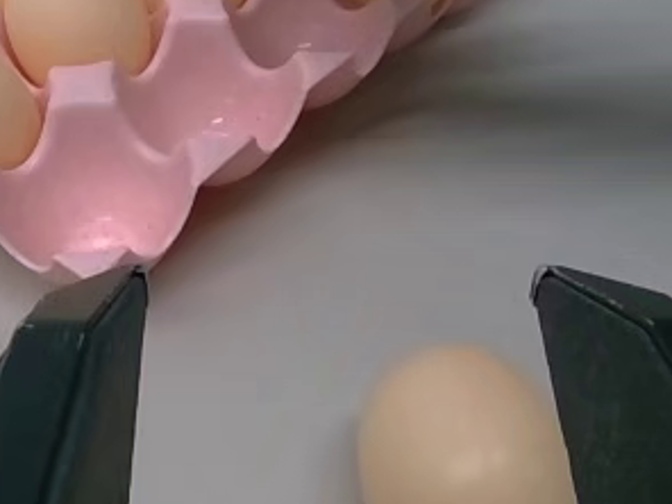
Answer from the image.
(1) Now find how far the spot at (35,234) is from the spot at (51,53). Give it in cm. Leave out the unit.
Solution: 5.5
(2) Between the spot at (153,37) and the spot at (303,427), what's closest to the camera?
Solution: spot at (303,427)
(3) closest to cam between the spot at (614,457) and the spot at (35,234)?
Solution: spot at (614,457)
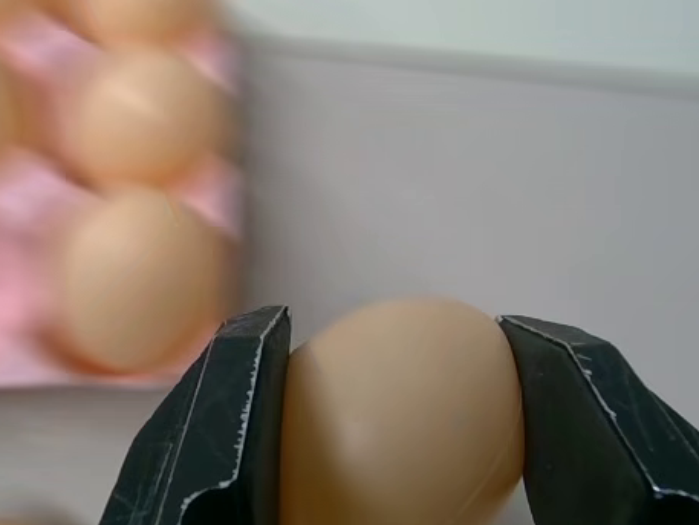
(4) Now find how far the spot at (551,441) is from the spot at (305,447). Give it in cm. Leave out the unit.
Solution: 3.2
(5) Between the spot at (531,340) and the spot at (63,52), what's closest to the camera?
Solution: spot at (531,340)
(6) closest to cam between the spot at (132,136) and the spot at (213,450)?
Solution: spot at (213,450)
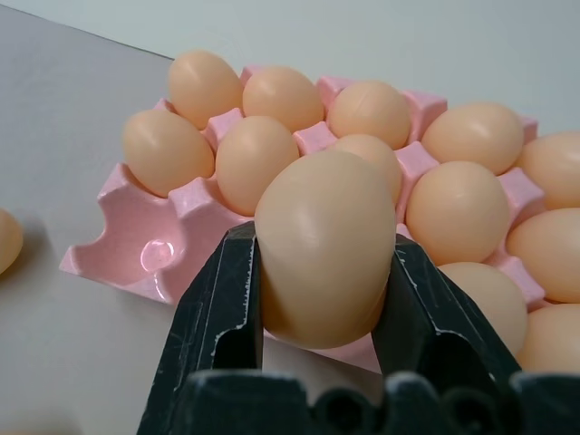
(7) Now find how far the spot at (503,176) is from the spot at (520,281). Give it in cm. Leave out the unit.
Solution: 4.9
(8) Between the spot at (193,56) and the spot at (503,176), what's closest to the camera?
Solution: spot at (503,176)
(9) closest to cam between the spot at (151,188) and the spot at (24,67)?
Solution: spot at (151,188)
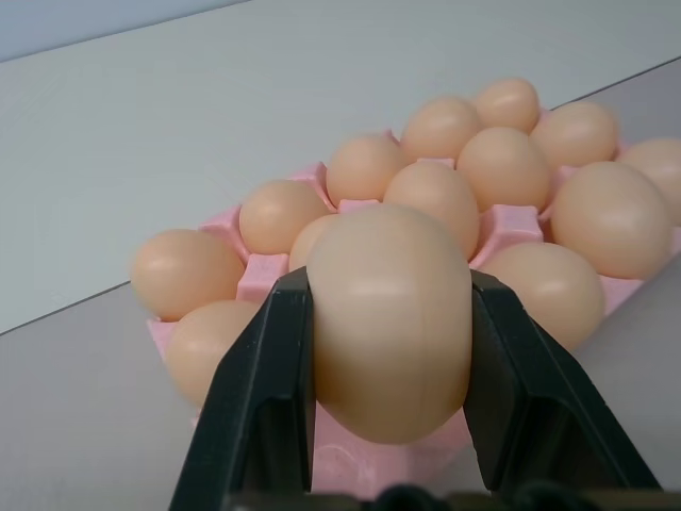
(10) Now find how far the spot at (519,356) is from the spot at (375,440). Give it in cm. Leave out the unit.
Solution: 3.6
(11) Between the spot at (375,440) and the spot at (293,366), what's closest to the camera?
Solution: spot at (293,366)
(12) closest to cam between the spot at (519,356) and the spot at (170,238)?
Solution: spot at (519,356)
